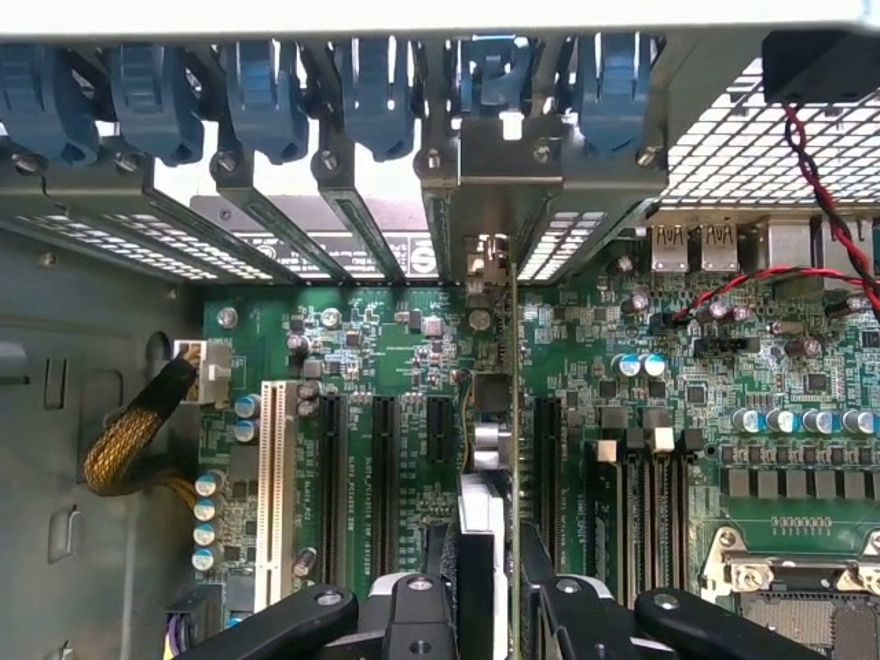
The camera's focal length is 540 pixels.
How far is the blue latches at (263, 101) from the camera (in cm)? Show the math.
True span: about 1.2 cm
Edges: (230, 108), (300, 95)
Apparent span = sqrt((300 - 230)^2 + (108 - 95)^2) = 71 px
Distance = focal length * true span / apparent span = 540 * 1.2 / 71 = 9.1 cm
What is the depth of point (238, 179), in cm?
10.7
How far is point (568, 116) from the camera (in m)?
0.099
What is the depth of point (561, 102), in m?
0.099
